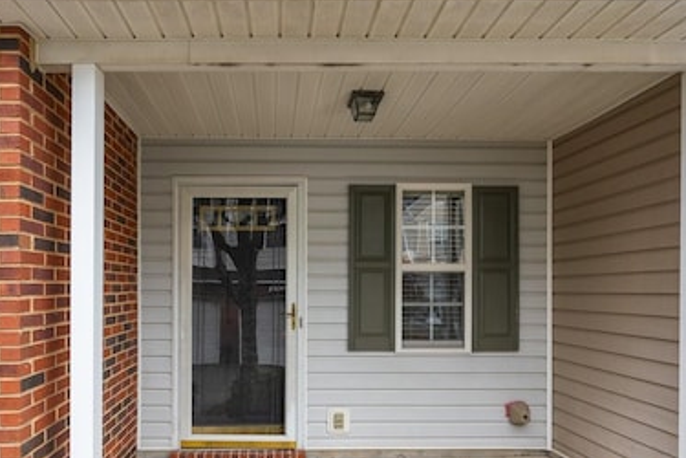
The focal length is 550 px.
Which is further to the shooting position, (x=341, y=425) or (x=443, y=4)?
(x=341, y=425)

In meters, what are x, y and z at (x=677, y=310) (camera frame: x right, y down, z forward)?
(1.81, 0.47, 3.23)

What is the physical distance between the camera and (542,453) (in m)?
4.38

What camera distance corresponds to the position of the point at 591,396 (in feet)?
12.9

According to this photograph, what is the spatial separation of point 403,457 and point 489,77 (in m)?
2.78

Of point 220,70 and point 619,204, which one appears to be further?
point 619,204

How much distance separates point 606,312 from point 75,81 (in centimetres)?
344

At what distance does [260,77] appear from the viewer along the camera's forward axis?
305 centimetres

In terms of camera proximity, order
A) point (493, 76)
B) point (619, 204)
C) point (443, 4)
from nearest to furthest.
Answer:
point (443, 4), point (493, 76), point (619, 204)

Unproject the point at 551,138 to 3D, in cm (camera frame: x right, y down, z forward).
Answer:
(157, -67, 456)

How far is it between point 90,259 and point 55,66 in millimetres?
875

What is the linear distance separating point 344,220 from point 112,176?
69.7 inches

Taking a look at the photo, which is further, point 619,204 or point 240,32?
point 619,204

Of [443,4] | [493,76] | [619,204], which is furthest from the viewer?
[619,204]

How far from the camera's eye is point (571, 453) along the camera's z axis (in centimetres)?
411

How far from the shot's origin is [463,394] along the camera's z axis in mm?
4355

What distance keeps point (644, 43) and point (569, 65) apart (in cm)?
33

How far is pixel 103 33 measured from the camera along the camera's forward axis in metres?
2.38

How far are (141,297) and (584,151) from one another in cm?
340

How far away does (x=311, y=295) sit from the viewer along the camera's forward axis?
4.28 m

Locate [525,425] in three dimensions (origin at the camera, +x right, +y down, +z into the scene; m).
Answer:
(1.42, 1.56, 4.38)

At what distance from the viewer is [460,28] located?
2532 millimetres

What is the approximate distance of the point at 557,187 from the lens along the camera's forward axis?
4.54 metres
